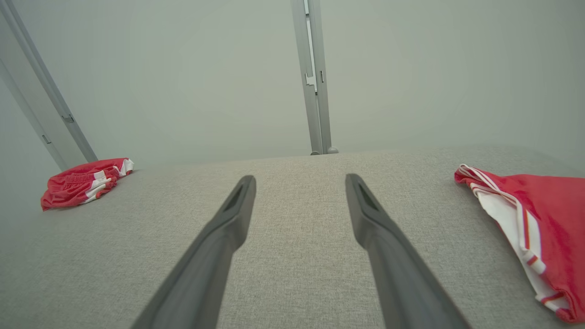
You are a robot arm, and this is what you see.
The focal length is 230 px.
- Distance from camera to pixel <265, 57>: does it exceed 50 cm?
= Yes
- I need to know which is nearer the camera, pixel <310, 205> or pixel <135, 112>.
= pixel <310, 205>
- Pixel <214, 263> vs pixel <395, 209>: is the first one nearer the camera?
= Yes
- From the camera, how far is pixel <409, 315> (cm)? Number only.
= 5.5
- What's the distance to pixel <198, 120> from the camera position (cm)? Number only.
= 82.7
- Pixel <409, 315> and pixel <395, 209>: distance (cm)? Number only.
= 25.9
